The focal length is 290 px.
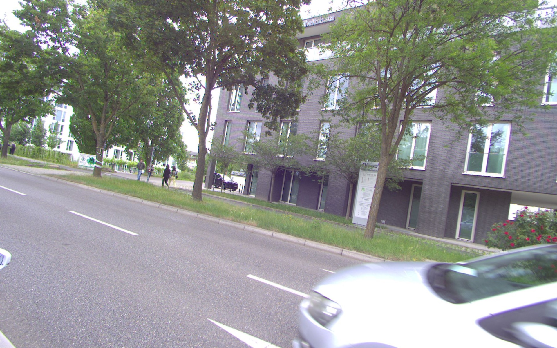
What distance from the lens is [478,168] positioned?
14752mm

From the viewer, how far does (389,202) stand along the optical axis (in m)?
18.2

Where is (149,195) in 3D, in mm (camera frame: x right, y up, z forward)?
(-5550, -553, 12171)

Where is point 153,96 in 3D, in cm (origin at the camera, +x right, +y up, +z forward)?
(-747, 482, 1685)

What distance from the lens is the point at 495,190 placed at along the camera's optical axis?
49.7 feet

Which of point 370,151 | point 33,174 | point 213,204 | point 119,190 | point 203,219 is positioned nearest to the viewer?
point 203,219

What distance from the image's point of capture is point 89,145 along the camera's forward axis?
98.6 ft

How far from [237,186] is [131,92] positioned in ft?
51.3

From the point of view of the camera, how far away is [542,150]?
13.2m

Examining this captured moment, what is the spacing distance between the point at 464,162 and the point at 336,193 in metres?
7.28

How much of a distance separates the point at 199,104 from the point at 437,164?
499 inches

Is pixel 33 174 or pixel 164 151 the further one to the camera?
pixel 164 151

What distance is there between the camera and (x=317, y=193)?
2131cm

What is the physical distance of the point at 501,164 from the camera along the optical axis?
560 inches

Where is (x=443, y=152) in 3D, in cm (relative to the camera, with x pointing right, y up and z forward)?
(886, 152, 1548)

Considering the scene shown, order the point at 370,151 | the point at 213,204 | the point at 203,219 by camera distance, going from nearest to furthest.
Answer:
1. the point at 203,219
2. the point at 213,204
3. the point at 370,151

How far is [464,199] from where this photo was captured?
52.7ft

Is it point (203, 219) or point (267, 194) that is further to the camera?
point (267, 194)

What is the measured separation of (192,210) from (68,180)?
903 centimetres

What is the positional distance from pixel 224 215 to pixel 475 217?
14094mm

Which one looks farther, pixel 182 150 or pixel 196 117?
pixel 182 150

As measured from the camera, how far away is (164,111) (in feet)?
111

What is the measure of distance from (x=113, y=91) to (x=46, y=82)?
11.9 ft
